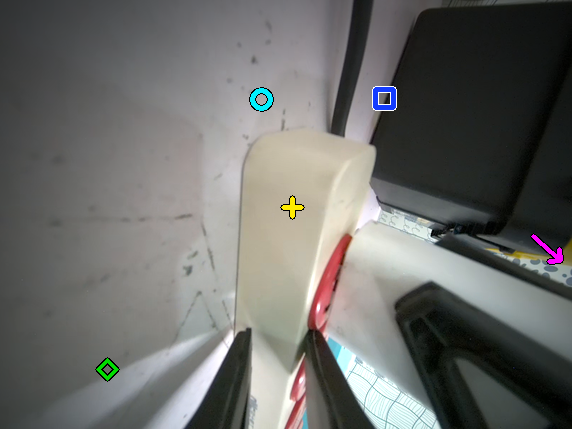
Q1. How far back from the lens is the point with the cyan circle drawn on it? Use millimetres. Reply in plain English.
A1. It's roughly 68 millimeters from the lens.

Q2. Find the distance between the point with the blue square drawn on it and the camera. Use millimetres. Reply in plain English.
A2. The point with the blue square drawn on it sits about 210 millimeters away.

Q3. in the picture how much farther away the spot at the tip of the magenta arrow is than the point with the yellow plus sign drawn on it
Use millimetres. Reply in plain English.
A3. Around 96 millimeters, I think.

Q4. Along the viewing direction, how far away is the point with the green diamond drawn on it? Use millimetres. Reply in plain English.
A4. Depth: 53 millimeters.

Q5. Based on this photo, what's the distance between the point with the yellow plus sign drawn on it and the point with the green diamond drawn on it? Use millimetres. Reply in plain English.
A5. Close to 56 millimeters.

